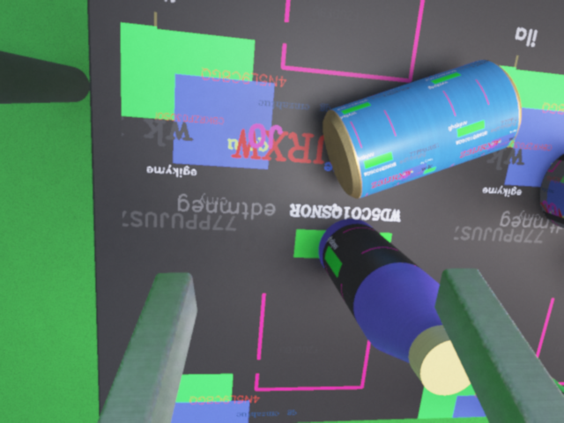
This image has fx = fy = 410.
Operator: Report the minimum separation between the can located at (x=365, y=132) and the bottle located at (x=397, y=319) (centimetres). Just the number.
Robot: 3
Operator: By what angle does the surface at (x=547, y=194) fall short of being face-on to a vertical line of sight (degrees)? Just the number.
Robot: 90
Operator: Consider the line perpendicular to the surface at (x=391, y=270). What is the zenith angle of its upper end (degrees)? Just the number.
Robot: 90
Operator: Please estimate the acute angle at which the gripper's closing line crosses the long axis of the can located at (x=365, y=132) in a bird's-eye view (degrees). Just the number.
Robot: 17
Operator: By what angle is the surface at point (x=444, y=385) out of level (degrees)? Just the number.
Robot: 0
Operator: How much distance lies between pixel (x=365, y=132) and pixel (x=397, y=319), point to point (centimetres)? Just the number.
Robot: 12
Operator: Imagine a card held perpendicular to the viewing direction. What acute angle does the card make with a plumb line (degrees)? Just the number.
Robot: 73
